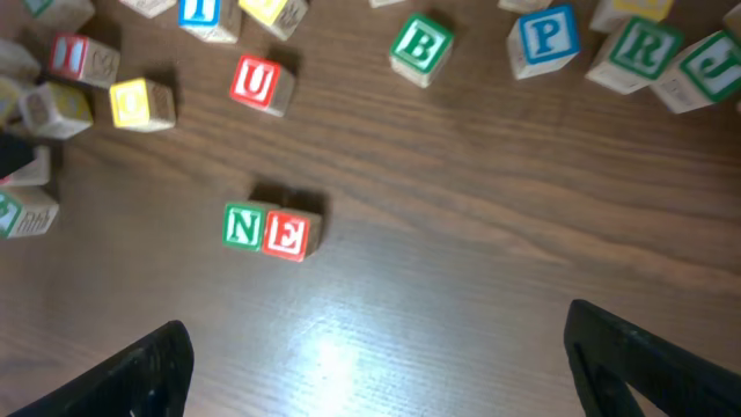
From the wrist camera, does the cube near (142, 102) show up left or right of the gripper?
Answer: Left!
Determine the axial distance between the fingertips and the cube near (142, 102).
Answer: Still 20 centimeters.
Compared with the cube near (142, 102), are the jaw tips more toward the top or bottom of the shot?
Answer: The jaw tips are closer to the bottom edge than the cube near (142, 102).
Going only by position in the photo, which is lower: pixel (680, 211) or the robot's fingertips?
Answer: In the photo, the robot's fingertips appear lower than pixel (680, 211).
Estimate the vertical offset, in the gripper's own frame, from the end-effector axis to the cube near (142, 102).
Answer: Move 3 centimeters up.
